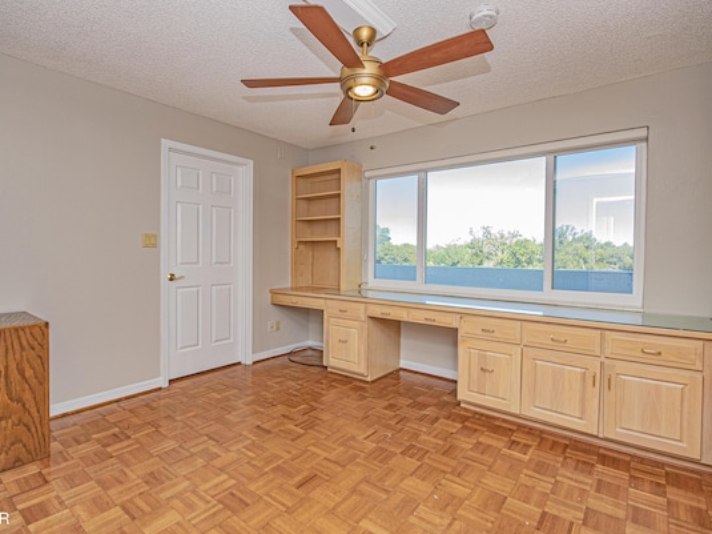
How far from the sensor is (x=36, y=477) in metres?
2.01

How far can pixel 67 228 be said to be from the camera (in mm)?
2721

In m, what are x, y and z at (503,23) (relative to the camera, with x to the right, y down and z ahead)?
(0.80, -1.33, 2.11)

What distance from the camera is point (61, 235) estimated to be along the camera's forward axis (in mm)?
2695

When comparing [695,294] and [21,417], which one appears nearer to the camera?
[21,417]

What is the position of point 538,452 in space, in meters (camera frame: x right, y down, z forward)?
(1.13, 1.15, 2.46)

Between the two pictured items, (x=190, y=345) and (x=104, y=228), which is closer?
(x=104, y=228)

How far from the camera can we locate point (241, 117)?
357 centimetres

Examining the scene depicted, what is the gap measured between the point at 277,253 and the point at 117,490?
282 cm

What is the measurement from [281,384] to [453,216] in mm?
2293

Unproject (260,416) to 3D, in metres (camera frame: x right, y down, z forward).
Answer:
(-0.71, 1.10, 2.83)

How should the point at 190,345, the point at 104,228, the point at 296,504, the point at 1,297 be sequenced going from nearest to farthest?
the point at 296,504 → the point at 1,297 → the point at 104,228 → the point at 190,345

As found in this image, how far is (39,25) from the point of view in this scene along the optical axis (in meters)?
2.09

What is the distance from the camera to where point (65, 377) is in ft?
8.94

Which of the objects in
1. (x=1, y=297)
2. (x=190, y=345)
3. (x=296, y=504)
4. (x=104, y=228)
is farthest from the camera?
(x=190, y=345)

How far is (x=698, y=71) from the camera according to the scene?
2609 millimetres

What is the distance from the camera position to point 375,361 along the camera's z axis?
3.68 metres

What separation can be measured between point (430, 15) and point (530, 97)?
4.96ft

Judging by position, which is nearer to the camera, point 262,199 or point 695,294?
point 695,294

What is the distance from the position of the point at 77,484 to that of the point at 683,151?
418 centimetres

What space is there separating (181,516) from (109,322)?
181 centimetres

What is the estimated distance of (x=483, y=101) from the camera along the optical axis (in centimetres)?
322

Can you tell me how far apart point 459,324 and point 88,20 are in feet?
10.2
